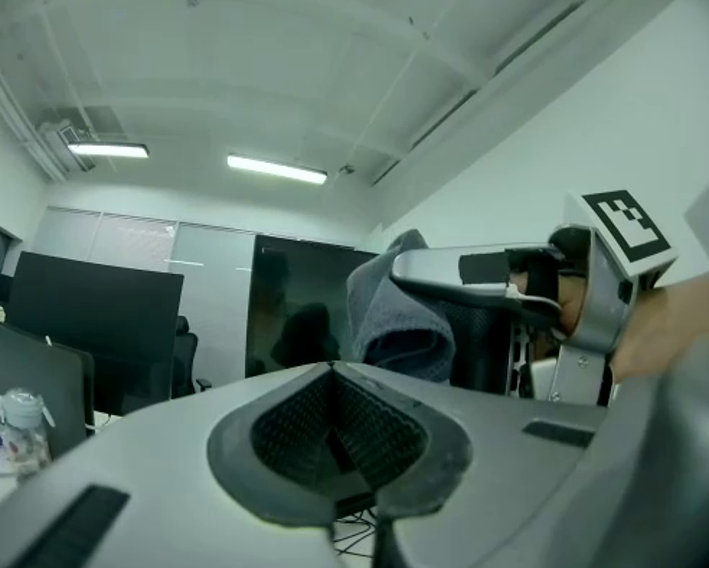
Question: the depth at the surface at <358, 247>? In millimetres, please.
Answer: 3280 mm or so.

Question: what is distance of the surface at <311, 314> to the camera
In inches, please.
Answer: The camera is 10.5 in from the surface at <311, 314>.

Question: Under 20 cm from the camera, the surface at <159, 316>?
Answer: No.

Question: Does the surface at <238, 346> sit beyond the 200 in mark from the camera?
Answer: No.

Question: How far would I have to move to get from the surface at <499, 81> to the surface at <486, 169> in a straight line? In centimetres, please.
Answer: My estimate is 107.0 cm.

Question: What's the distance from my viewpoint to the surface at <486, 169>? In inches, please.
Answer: Maybe 66.9 in.

